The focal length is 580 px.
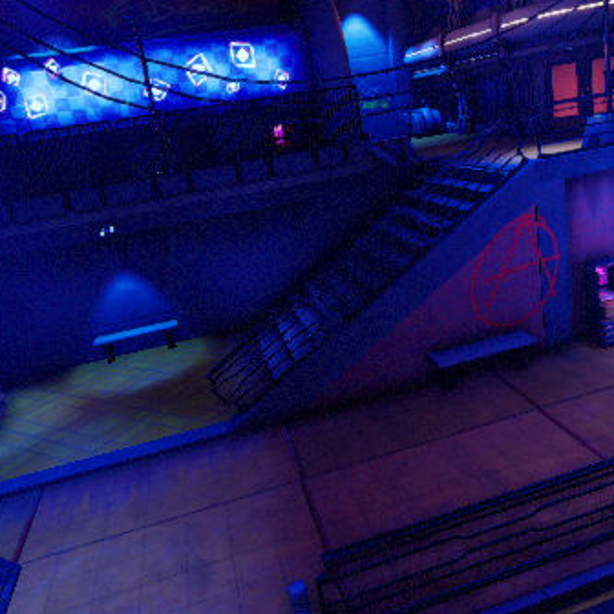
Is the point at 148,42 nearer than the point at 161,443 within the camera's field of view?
No

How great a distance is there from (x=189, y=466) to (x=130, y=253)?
794cm

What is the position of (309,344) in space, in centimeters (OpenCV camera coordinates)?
(12, 91, 1564)

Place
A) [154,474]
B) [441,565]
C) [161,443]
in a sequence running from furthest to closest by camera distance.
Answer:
[161,443]
[154,474]
[441,565]

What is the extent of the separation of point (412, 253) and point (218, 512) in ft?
26.1

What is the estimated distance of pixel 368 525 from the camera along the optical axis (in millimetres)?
9788

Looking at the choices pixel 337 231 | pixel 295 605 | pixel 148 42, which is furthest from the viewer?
pixel 148 42

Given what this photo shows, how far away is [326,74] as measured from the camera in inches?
903

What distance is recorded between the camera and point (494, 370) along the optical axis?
13.9 m

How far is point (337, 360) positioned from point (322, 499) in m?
3.42

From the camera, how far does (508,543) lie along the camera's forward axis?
8.86m

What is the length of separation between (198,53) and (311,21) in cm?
476

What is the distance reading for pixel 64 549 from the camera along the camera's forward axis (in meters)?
10.7

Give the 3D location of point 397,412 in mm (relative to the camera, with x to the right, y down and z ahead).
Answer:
(2000, 2210, 12870)

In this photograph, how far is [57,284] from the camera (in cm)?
1773

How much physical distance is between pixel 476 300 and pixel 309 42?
48.1ft

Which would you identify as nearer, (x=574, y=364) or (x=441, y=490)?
(x=441, y=490)

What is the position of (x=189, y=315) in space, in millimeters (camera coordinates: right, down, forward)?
(-3669, 159, 18846)

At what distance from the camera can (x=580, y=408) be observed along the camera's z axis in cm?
1174

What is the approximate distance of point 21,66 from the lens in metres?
21.4

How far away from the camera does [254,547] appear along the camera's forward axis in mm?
9818

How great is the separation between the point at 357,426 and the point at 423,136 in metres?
20.6
